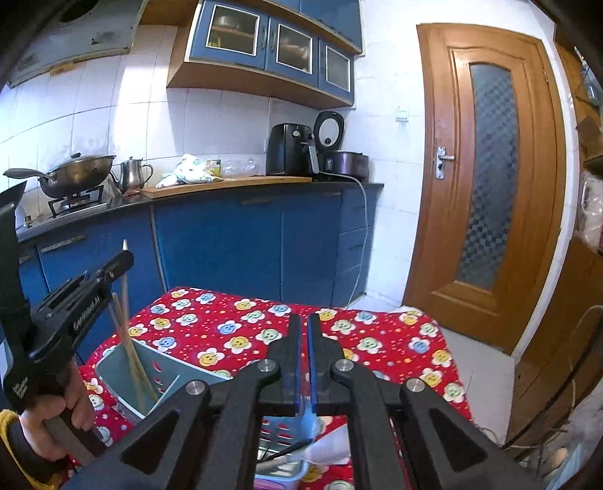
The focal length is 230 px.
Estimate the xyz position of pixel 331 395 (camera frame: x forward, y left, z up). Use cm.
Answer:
(6.5, -0.9, -4.3)

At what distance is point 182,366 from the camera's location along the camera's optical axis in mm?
166

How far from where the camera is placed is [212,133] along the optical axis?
1008 millimetres

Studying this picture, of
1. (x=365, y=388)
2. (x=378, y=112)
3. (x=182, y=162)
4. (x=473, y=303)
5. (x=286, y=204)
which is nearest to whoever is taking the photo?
(x=365, y=388)

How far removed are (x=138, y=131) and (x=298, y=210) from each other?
33.51 inches

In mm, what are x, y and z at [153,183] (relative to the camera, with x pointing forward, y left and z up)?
(879, 699, 367)

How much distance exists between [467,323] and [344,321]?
1.17 meters

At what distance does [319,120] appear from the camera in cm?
119.5

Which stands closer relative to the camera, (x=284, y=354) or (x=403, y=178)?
(x=284, y=354)

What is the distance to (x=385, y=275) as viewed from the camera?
147.2cm

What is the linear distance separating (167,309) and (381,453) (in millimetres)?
459

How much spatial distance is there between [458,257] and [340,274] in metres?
0.70

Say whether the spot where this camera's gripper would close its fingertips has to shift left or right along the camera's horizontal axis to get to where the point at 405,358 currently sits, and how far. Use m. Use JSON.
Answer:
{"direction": "right", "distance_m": 0.157}

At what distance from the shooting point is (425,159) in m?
1.06

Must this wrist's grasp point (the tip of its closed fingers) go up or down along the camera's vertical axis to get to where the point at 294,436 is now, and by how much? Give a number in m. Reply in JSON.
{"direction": "down", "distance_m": 0.121}

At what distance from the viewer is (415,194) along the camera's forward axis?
3.889 feet

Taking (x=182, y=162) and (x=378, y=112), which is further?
(x=378, y=112)

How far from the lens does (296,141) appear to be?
3.339 ft

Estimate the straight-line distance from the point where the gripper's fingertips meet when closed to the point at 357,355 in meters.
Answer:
0.23

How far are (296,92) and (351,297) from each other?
4.324 ft

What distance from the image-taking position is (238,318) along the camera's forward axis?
0.39m

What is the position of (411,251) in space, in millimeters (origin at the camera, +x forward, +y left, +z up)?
(1301, -668, 60)

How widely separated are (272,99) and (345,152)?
576 millimetres

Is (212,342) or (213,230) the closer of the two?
(212,342)

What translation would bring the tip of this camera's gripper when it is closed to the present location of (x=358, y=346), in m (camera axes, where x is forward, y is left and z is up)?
(0.205, -0.087, -0.096)

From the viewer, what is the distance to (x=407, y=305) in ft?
4.45

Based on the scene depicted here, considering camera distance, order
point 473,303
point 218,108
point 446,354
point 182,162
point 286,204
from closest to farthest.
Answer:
1. point 446,354
2. point 182,162
3. point 286,204
4. point 218,108
5. point 473,303
